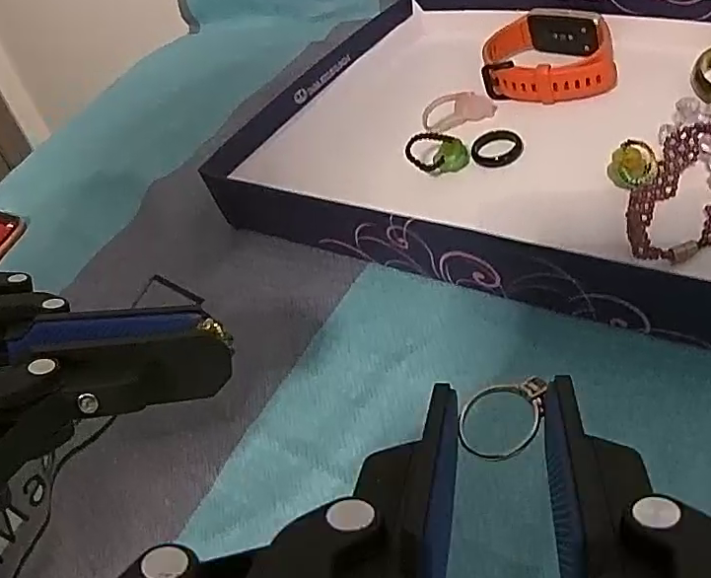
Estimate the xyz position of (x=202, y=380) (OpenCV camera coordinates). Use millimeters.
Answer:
(-41, 24, 155)

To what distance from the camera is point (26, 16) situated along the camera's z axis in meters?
0.973

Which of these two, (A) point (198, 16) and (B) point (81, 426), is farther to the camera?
(A) point (198, 16)

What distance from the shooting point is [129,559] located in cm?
18.1

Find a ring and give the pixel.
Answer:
(501, 427)

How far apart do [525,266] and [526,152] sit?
8.7 cm

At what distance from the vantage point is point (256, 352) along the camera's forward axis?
8.85 inches

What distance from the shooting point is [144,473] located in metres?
0.203

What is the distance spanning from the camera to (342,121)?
1.021 ft

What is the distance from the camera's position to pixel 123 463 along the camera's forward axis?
21.0 centimetres

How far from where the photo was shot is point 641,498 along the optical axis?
0.261ft

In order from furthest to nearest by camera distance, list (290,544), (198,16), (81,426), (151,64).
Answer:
(198,16)
(151,64)
(81,426)
(290,544)

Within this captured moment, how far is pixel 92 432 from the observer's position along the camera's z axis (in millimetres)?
225

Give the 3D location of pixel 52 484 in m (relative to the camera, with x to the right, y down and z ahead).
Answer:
(-0.126, 0.078, 0.214)

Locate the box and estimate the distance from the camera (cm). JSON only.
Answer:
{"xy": [551, 275], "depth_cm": 17.2}

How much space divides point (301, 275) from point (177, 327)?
8.9 cm

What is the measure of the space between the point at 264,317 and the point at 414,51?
0.661 ft

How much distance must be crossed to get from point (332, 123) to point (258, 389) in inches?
6.17

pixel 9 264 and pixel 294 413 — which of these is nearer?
pixel 294 413
